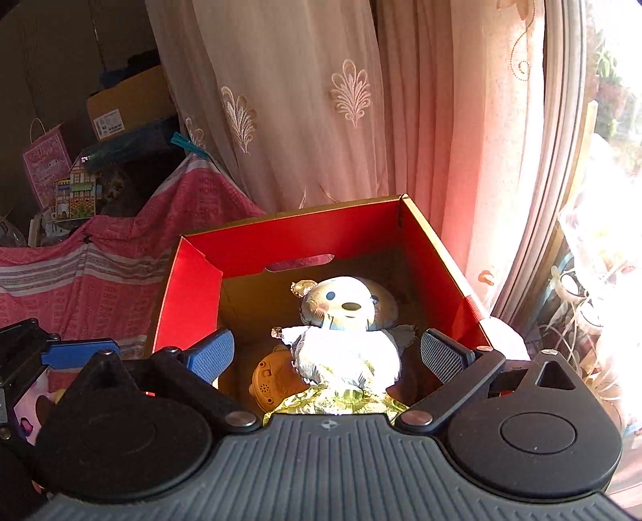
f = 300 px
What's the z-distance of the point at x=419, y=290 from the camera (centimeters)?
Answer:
31.1 cm.
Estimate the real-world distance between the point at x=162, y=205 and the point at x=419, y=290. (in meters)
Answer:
0.480 m.
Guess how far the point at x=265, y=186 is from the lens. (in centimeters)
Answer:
46.8 cm.
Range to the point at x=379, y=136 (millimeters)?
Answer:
450 mm.
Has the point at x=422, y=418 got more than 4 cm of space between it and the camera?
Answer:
Yes.
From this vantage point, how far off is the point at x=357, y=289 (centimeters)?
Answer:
28.9 cm.
